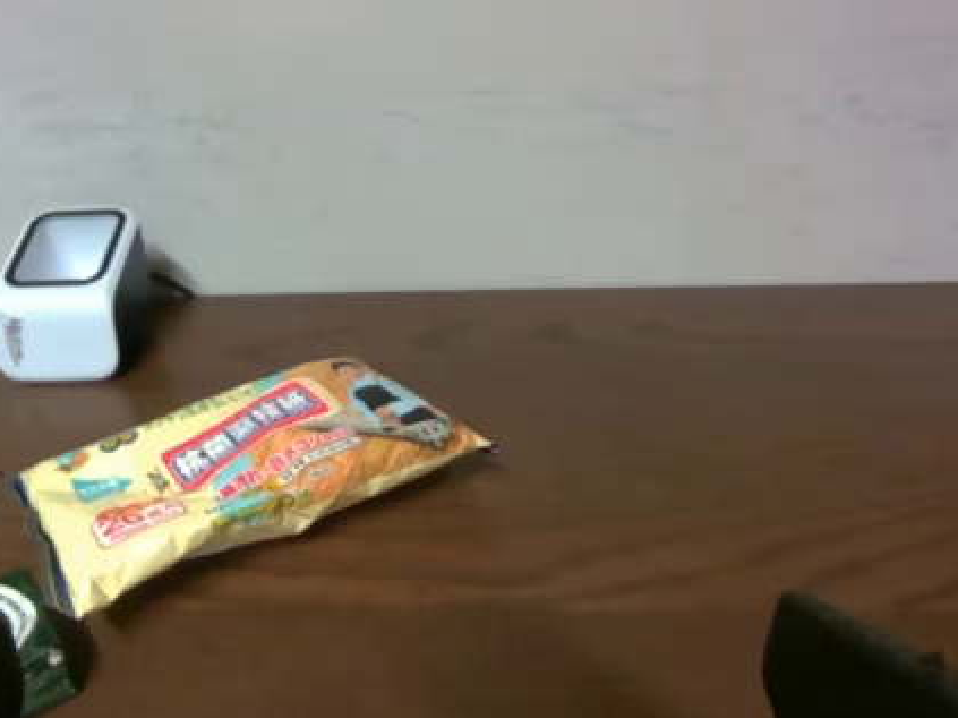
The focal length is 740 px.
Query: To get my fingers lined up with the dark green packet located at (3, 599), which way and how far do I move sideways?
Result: left: 15.3 centimeters
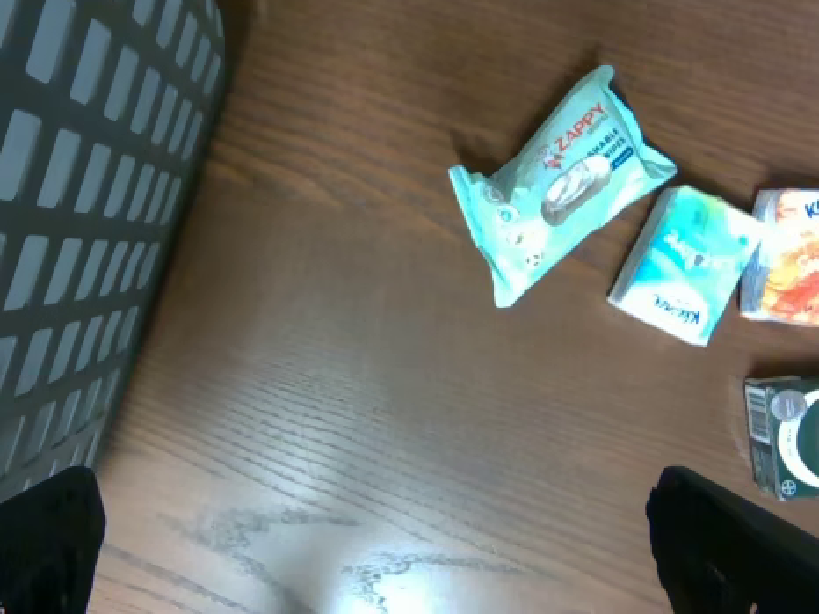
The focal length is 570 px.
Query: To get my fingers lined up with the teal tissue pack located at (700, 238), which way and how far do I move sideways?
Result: right: 17.5 centimeters
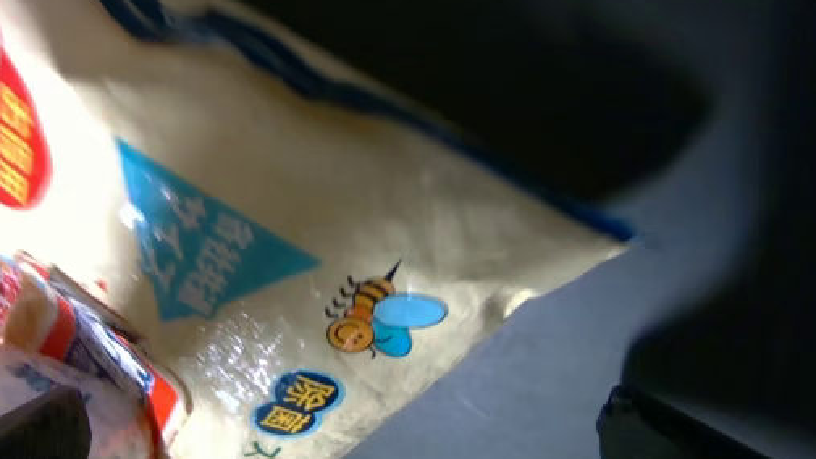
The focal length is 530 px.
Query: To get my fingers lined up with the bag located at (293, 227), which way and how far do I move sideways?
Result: left: 0.5 centimeters
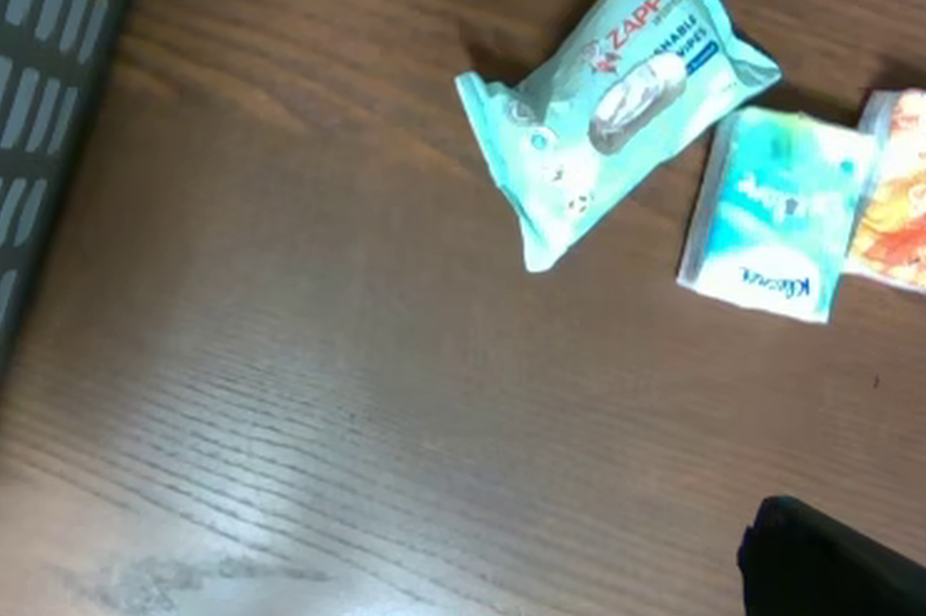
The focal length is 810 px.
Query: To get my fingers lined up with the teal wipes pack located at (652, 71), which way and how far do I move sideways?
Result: right: 11.2 centimeters
